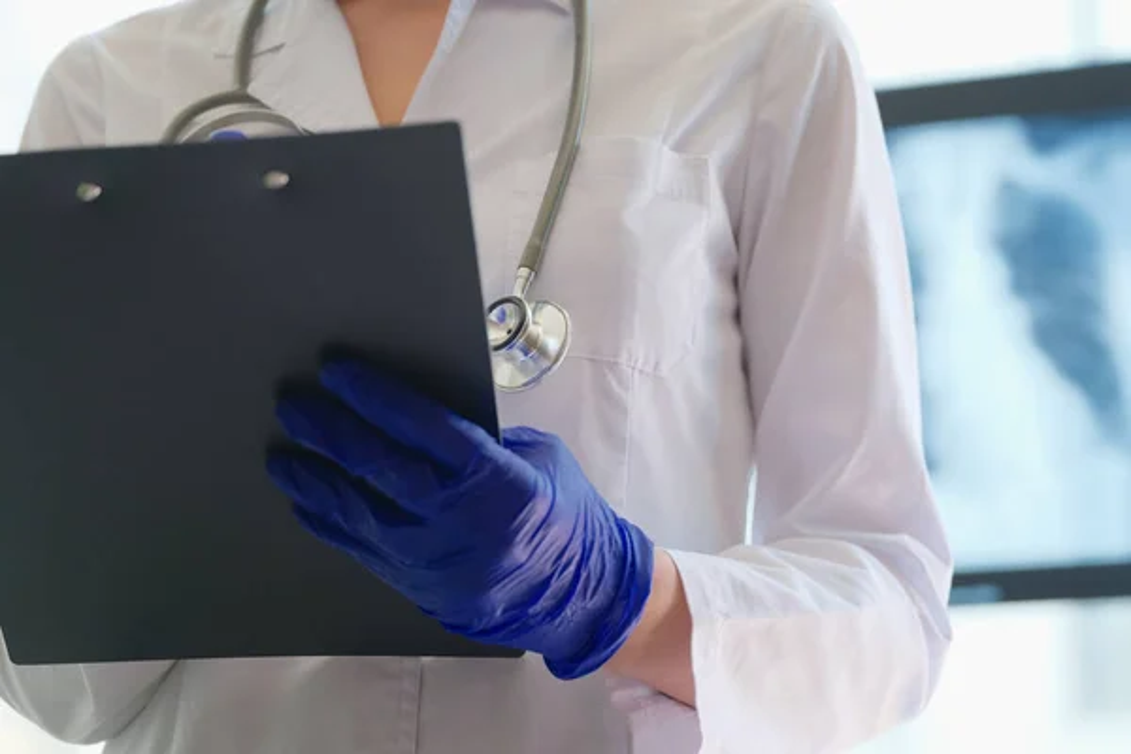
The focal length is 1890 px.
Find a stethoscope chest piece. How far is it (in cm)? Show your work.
Position in the image: (524, 342)
Endpoints: (511, 391), (536, 302)
Apparent size = √((536 − 511)² + (391 − 302)²) = 92 px
Actual size ≈ 4.8 cm
Distance from the camera = focal length × actual size / apparent size = 1890 × 4.8 / 92 = 98.6 cm
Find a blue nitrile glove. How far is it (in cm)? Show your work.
Position in the image: (464, 519)
Endpoints: (279, 406), (638, 621)
Apparent size = √((638 − 279)² + (621 − 406)²) = 418 px
Actual size ≈ 19.1 cm
Distance from the camera = focal length × actual size / apparent size = 1890 × 19.1 / 418 = 86.4 cm
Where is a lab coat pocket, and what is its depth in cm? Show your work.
Position in the image: (622, 249)
Endpoints: (602, 138), (643, 370)
Apparent size = √((643 − 602)² + (370 − 138)²) = 236 px
Actual size ≈ 13.4 cm
Distance from the camera = focal length × actual size / apparent size = 1890 × 13.4 / 236 = 107.3 cm
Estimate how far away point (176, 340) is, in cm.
85.3
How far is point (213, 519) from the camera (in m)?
0.93
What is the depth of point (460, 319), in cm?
81.4
